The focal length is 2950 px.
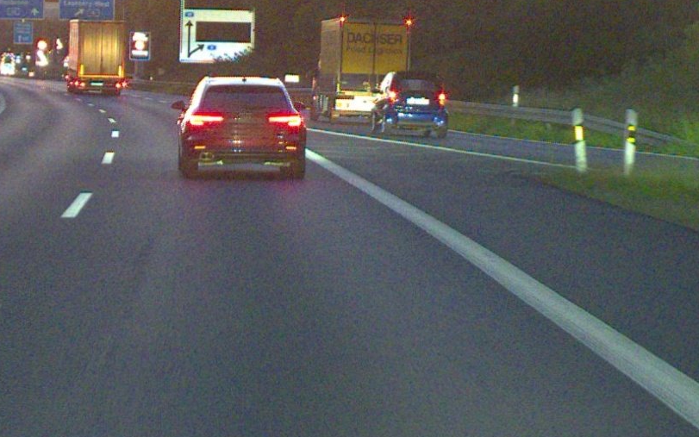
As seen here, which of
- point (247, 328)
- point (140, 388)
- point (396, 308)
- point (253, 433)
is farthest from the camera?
point (396, 308)

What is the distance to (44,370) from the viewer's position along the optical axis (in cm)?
1480

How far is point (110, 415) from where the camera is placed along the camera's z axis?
42.3 feet

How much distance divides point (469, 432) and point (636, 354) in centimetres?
363

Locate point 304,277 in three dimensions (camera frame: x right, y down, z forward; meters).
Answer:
(-0.32, 0.42, 21.59)

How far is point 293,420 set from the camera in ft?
42.2

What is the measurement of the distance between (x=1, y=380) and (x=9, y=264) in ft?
27.7

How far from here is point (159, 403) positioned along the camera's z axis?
1370 cm

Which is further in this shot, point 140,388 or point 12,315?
point 12,315

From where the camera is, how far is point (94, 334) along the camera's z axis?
16911mm

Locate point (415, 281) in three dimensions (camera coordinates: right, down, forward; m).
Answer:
(0.48, 0.45, 21.18)

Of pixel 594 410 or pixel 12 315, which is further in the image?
pixel 12 315

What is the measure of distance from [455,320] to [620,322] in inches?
39.3

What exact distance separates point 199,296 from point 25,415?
6648 mm

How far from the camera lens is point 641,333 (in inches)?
677

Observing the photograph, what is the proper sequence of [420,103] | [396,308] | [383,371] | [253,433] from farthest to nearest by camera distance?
[420,103]
[396,308]
[383,371]
[253,433]

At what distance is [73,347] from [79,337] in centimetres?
40

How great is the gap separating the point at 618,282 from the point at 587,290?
0.87 metres

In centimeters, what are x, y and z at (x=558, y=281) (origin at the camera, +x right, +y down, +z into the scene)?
(149, 45, 2118)

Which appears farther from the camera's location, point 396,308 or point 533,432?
point 396,308

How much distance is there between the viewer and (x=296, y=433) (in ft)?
40.7

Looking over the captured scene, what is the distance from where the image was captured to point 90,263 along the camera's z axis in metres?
23.0

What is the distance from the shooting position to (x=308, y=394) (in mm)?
13855
